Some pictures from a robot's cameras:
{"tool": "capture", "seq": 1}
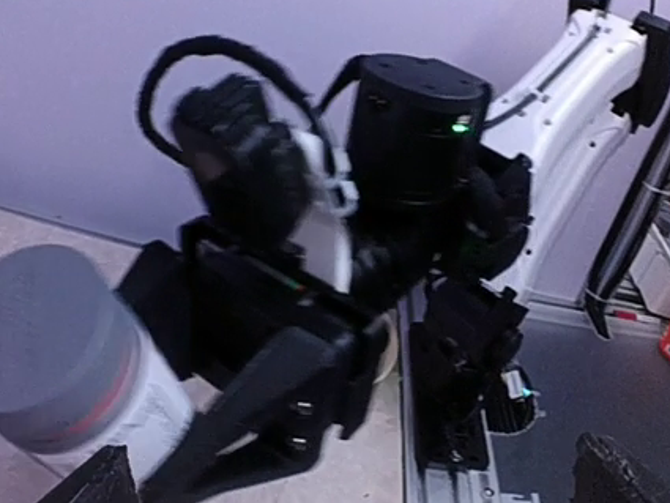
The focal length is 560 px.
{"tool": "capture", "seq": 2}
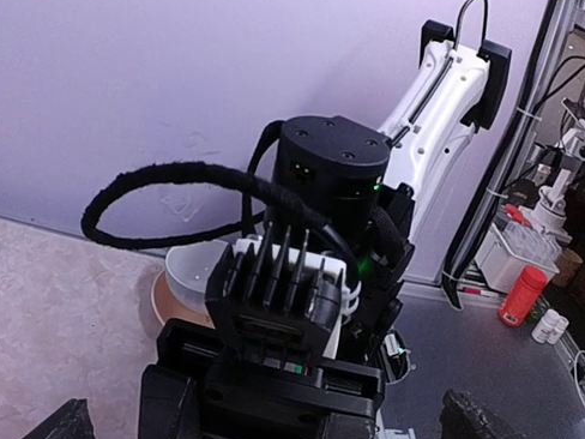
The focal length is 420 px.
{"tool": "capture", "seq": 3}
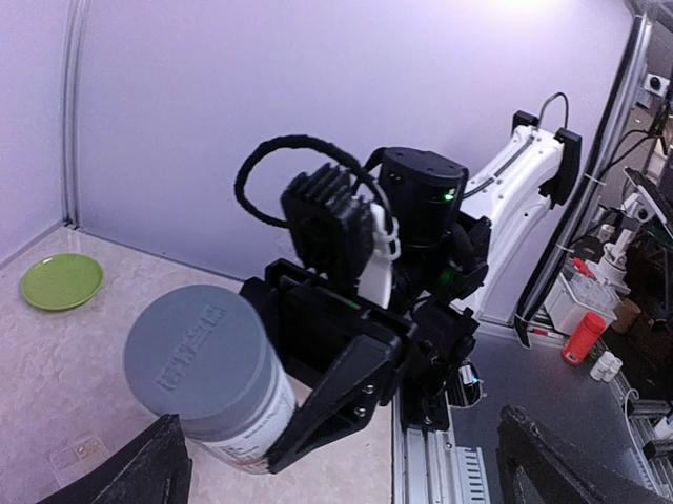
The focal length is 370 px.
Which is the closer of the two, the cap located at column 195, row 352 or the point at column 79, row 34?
cap located at column 195, row 352
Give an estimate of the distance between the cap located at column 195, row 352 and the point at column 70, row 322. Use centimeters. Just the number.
48.8
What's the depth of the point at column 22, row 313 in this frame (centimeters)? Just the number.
42.0
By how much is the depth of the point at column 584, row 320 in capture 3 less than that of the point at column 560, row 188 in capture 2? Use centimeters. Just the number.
50.3
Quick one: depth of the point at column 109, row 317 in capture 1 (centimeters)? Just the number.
12.3
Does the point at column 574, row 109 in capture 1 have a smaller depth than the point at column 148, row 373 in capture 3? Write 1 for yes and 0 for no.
0
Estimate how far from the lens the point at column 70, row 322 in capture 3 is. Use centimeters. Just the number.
44.4
